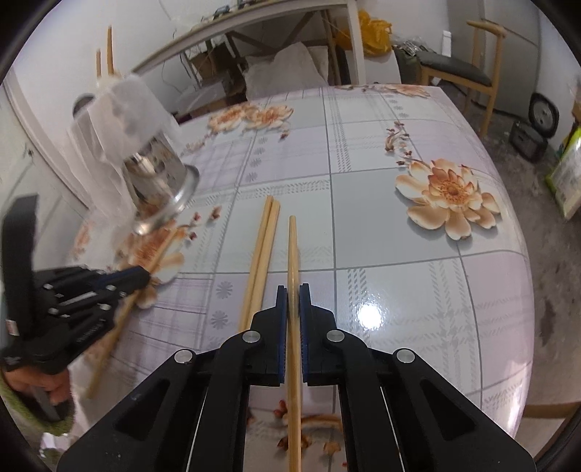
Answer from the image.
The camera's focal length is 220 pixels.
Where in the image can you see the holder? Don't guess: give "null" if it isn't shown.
<163, 181>
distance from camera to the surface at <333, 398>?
10.6 centimetres
